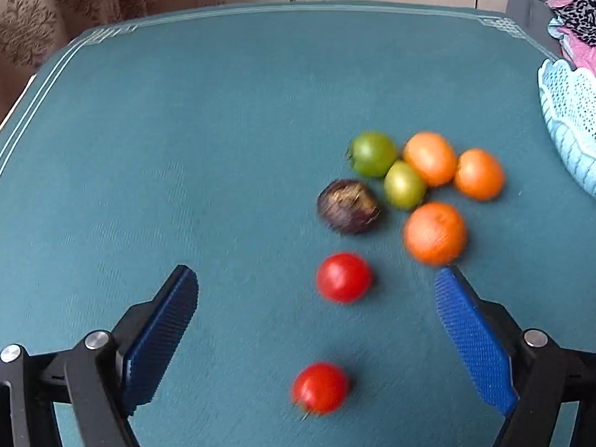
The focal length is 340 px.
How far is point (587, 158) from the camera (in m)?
0.198
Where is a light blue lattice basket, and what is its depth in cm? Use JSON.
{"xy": [571, 105], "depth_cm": 30.7}
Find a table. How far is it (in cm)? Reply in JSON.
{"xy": [207, 127], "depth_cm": 27.8}
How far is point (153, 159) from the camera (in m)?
0.252
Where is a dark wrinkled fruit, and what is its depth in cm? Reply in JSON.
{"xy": [349, 205], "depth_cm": 20.8}
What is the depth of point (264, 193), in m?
0.238
